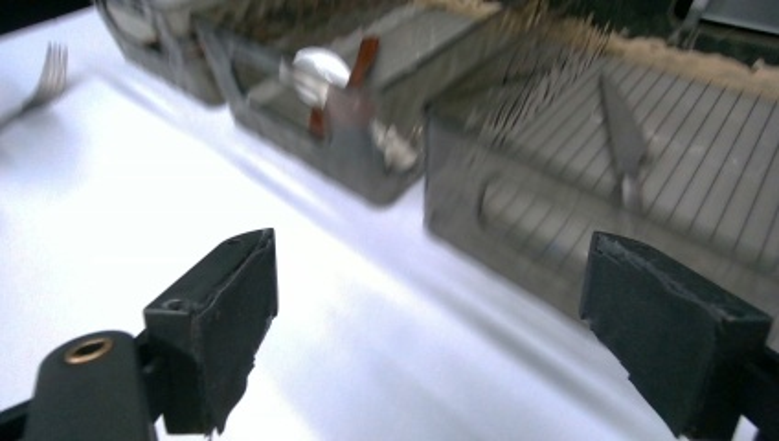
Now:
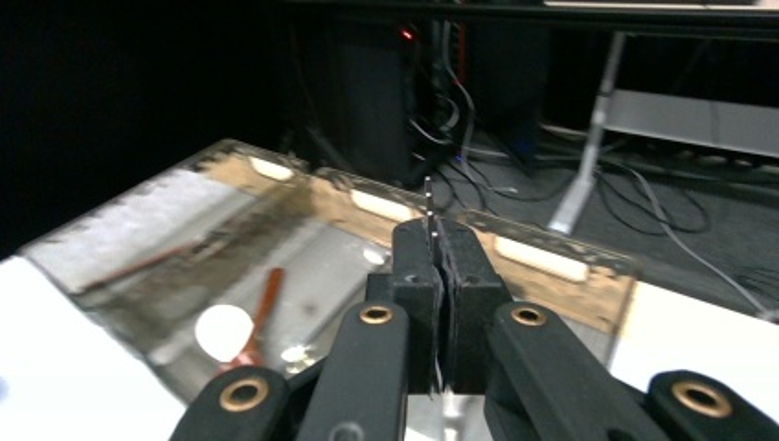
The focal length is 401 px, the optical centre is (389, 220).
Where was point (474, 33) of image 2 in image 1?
out of view
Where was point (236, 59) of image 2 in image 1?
out of view
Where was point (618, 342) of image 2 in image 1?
out of view
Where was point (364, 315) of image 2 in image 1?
on the gripper
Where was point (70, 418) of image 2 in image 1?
[140, 151]
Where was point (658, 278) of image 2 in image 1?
hidden
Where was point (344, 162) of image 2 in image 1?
hidden
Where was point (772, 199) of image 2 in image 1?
out of view
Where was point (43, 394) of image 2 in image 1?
[106, 130]
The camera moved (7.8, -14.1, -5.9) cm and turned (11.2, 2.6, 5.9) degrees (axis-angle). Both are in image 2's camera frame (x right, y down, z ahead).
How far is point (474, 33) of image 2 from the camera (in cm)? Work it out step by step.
Match in image 1: out of view, so can't triangulate
Depth by eye ≈ 164.3 cm
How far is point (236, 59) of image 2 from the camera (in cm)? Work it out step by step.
Match in image 1: out of view, so can't triangulate
Depth by eye ≈ 117.8 cm
